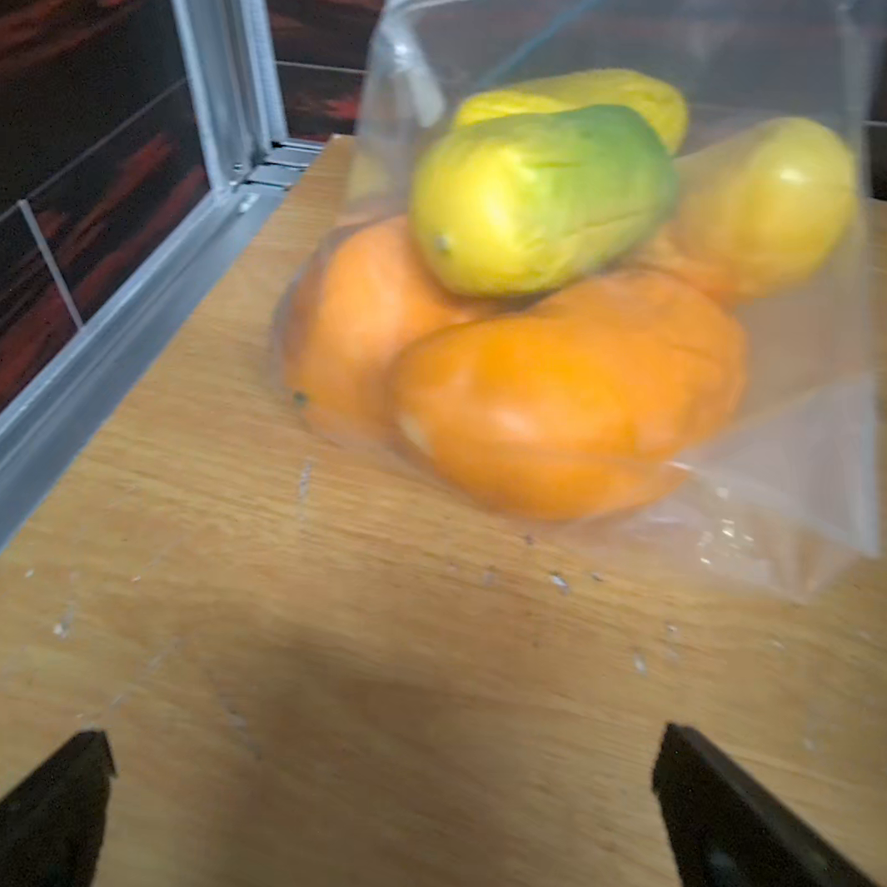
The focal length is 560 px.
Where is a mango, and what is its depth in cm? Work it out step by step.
Position in the image: (540, 190)
Endpoints: (530, 114), (555, 287)
Span in pixels = √((555 - 530)² + (287 - 114)²) = 175 px
True span ≈ 4.6 cm
Depth = focal length · true span / span in pixels = 560 · 4.6 / 175 = 14.7 cm
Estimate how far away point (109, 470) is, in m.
0.23
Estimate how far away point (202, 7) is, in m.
0.37
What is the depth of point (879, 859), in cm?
14.6
